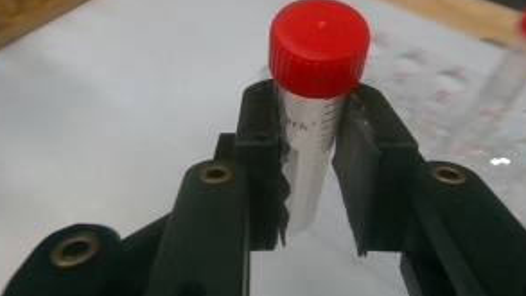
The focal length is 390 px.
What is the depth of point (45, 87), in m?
0.304
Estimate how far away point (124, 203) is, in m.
0.241
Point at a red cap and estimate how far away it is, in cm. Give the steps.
Position in the image: (320, 29)
Edges: (270, 48), (367, 48)
Size in the image = 367 - 270 = 97 px
Physical size ≈ 1.8 cm
Depth = focal length · physical size / size in the image = 390 · 1.8 / 97 = 7.2 cm
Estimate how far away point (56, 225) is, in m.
0.231
